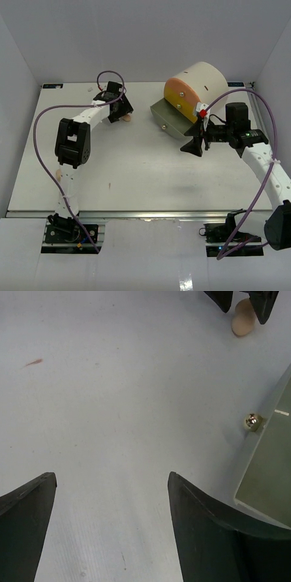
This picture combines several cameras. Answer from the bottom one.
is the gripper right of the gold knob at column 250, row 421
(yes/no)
No

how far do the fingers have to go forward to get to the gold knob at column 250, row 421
5.6 inches

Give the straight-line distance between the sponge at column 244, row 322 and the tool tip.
15.0 inches

